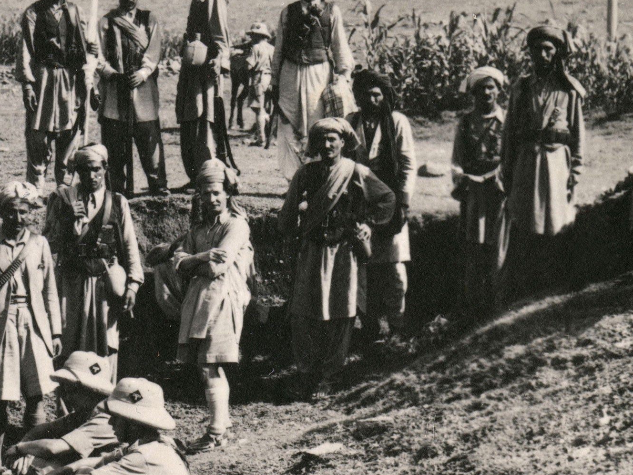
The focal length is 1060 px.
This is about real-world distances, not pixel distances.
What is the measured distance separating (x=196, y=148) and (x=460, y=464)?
390 centimetres

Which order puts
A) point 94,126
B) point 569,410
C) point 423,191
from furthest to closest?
point 94,126 → point 423,191 → point 569,410

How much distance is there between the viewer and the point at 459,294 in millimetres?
8548

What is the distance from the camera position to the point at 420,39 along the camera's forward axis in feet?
51.2

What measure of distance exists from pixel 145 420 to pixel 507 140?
358cm

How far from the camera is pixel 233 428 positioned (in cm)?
753

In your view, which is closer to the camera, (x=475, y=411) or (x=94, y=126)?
(x=475, y=411)

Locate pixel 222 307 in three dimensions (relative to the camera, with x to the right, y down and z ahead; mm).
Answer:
(-627, 468, 7055)

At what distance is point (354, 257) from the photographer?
7462 millimetres

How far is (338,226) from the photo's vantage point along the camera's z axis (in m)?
7.45

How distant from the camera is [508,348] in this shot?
25.0 feet

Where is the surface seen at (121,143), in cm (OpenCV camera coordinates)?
(-163, -78, 885)

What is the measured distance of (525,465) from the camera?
5.67m

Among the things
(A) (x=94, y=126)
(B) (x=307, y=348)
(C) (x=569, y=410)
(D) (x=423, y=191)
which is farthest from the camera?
(A) (x=94, y=126)

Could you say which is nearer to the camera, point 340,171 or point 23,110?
point 340,171

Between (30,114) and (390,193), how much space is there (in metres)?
3.07

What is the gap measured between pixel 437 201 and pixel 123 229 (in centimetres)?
351

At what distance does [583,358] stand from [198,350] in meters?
2.57

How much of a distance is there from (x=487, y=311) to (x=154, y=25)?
11.7 feet

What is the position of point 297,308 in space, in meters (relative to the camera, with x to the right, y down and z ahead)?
(-0.13, 0.50, 7.56)

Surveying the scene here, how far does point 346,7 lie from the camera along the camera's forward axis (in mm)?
37565

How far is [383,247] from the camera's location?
7798mm

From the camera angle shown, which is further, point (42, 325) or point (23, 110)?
point (23, 110)
